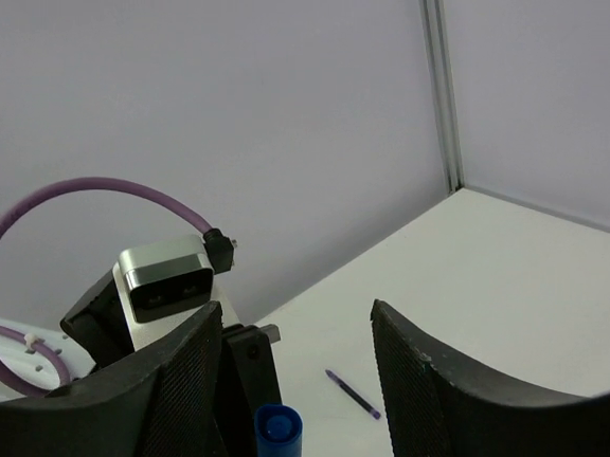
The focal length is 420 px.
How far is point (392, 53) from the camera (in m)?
0.77
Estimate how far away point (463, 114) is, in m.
0.85
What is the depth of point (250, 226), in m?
0.77
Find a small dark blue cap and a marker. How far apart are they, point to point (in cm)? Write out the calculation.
Small dark blue cap: at (277, 422), depth ≈ 13.5 cm
Marker: at (335, 378), depth ≈ 61.9 cm
Difference in the image plane ≈ 14.2 cm
Depth difference = 61.9 − 13.5 = 48.4 cm
Distance = √(difference in the image plane² + depth difference²) = √(14.2² + 48.4²) = 50.4 cm
